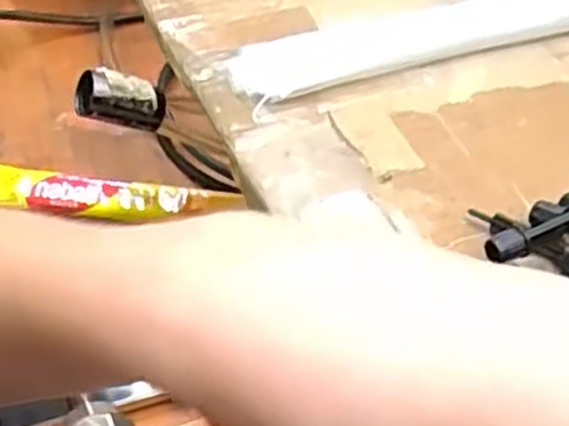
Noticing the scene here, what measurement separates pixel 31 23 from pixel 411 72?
31.5 cm

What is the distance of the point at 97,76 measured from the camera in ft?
1.164

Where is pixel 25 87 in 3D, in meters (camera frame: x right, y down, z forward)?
(-0.170, -0.081, 0.539)

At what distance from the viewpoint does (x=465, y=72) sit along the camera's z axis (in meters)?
0.342

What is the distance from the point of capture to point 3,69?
53.9 centimetres

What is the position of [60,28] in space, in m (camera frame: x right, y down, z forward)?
(-0.150, -0.122, 0.556)

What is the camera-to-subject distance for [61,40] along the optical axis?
55.8 centimetres

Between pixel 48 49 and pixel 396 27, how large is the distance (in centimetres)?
29.5

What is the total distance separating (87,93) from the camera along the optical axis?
36.0 cm

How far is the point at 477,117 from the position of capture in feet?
1.049

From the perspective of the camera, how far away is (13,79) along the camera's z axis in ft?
1.767

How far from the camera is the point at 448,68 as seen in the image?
340 mm

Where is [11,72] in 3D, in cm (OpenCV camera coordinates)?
(-17.9, -9.0, 53.9)

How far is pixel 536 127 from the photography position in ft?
1.035
